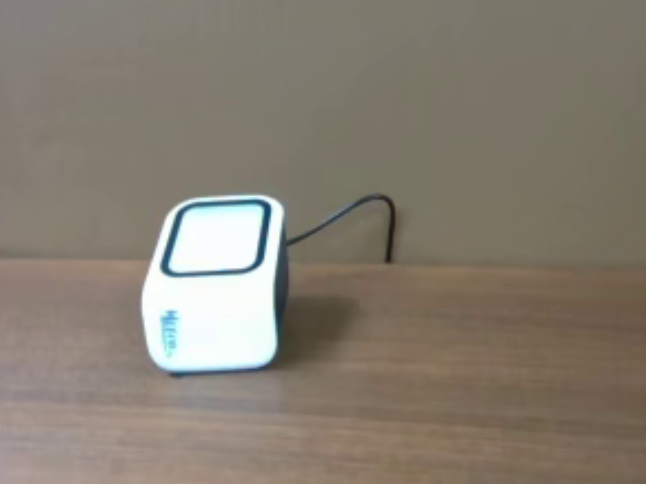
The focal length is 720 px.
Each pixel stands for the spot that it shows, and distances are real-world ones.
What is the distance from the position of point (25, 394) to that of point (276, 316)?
17.6 centimetres

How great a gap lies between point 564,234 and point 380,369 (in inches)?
8.67

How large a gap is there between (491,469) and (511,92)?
309 mm

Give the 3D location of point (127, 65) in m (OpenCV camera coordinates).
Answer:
(-0.161, -0.148, 0.643)

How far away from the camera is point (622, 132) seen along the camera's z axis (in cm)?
54.7

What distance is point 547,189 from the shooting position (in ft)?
1.914

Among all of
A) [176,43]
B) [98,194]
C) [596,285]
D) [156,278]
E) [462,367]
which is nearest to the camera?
[462,367]

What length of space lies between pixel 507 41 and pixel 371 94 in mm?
116

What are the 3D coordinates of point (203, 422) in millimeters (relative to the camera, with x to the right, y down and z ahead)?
(-72, 111, 451)

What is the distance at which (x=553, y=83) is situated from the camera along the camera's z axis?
21.57 inches

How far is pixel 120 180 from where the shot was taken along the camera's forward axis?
27.24 inches

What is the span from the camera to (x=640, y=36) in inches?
20.35

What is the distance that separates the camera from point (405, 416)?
43.0 centimetres

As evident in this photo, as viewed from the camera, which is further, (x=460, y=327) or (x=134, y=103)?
(x=134, y=103)

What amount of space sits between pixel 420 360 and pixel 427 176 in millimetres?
184

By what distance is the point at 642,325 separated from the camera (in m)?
0.497

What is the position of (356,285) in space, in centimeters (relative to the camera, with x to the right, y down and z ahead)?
(3.0, 3.7, 61.0)

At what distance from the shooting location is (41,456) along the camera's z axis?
1.437ft

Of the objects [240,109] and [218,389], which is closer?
[218,389]

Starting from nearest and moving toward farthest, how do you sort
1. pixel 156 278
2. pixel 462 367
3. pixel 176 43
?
pixel 462 367
pixel 156 278
pixel 176 43

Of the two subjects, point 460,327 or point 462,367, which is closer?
point 462,367

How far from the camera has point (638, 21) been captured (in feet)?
1.684

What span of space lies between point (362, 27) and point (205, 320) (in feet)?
0.851
